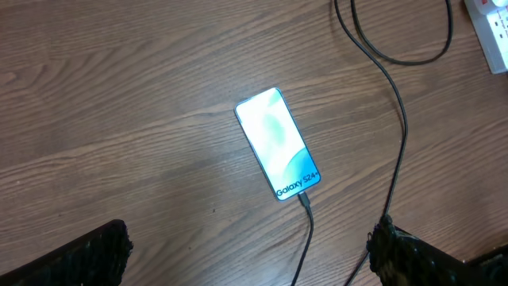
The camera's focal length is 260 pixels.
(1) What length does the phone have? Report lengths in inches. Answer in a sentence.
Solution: The real-world length of the phone comes to approximately 6.2 inches.
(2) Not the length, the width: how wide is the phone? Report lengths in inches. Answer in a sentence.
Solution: The phone is approximately 2.9 inches in width.
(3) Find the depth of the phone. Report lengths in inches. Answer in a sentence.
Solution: The phone sits 15.1 inches from the camera.
